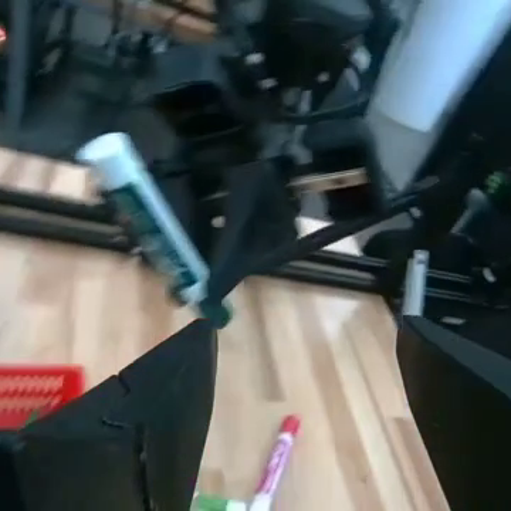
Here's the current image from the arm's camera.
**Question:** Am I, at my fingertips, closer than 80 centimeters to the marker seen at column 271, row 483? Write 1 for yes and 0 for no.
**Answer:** 1

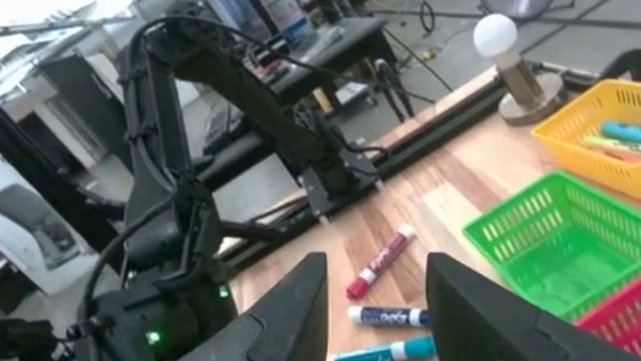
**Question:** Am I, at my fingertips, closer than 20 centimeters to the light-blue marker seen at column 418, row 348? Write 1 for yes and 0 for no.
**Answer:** 0

